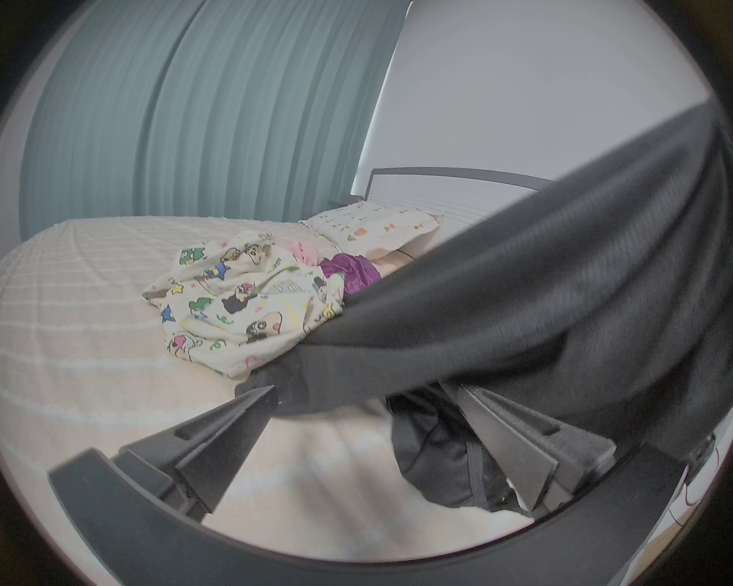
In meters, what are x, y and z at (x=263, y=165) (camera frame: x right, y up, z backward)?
(-0.715, 0.898, -1.149)

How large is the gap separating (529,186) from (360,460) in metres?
0.760

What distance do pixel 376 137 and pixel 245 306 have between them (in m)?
1.505

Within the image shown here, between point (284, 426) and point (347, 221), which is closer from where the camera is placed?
point (284, 426)

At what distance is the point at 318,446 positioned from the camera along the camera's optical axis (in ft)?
0.504

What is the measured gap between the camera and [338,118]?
120.1 cm

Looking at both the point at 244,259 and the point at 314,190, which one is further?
the point at 314,190

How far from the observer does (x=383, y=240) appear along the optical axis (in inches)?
27.89

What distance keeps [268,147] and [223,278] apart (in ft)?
4.521

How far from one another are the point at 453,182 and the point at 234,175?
136.0cm

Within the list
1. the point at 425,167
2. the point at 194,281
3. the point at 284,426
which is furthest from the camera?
the point at 425,167

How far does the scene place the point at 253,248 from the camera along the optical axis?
321 millimetres

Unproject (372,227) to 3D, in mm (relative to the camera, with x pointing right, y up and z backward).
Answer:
(28, 252, -744)

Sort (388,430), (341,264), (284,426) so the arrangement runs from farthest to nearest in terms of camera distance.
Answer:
(341,264) > (388,430) > (284,426)

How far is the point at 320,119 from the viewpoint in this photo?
1156 mm

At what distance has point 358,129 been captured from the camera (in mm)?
1295

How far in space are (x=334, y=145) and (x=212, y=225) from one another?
1110 mm

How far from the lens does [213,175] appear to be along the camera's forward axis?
101.0cm

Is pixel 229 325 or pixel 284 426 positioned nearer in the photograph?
pixel 284 426

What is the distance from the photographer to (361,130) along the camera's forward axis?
1297mm

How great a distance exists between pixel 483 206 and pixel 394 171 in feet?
2.053

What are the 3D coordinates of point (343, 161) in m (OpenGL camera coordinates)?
(-0.178, 1.058, -1.415)

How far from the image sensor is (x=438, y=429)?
0.180 m
